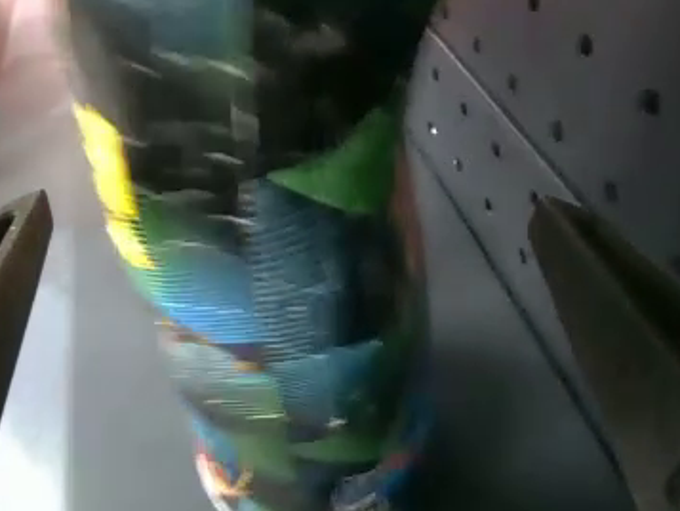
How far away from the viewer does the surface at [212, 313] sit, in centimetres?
9 centimetres from the camera.
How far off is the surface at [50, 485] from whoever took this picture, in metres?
Somewhere near 0.19 metres.
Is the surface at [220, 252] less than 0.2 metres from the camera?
Yes
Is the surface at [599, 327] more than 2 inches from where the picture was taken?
Yes
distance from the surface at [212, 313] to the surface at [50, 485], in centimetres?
Around 14 centimetres.
